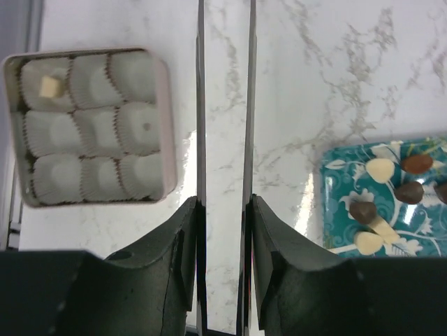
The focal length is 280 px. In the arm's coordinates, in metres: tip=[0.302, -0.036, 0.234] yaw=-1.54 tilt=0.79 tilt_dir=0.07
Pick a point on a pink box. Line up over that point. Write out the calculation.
Pink box: pixel (166, 126)
Going straight down, the gripper lands at: (232, 168)
Offset right in the picture ≈ -0.077 m
Offset up in the picture ≈ 0.054 m
Picture right, in the arm's axes = (cos(yaw), sin(yaw)) = (cos(-1.54), sin(-1.54)) = (0.031, -1.000)
Picture up, in the arm's axes = (-sin(yaw), cos(yaw)) = (1.000, 0.031)
Move = offset right * picture right + offset up * picture up = -0.077 * (0.031, -1.000) + 0.054 * (1.000, 0.031) = (0.052, 0.079) m
New position = tip + move = (0.302, -0.036) + (0.052, 0.079) = (0.354, 0.043) m
Distance to move = sqrt(0.052^2 + 0.079^2) = 0.095 m
Lined up to begin with (within 0.02 m)? 0.095 >= 0.02, so no
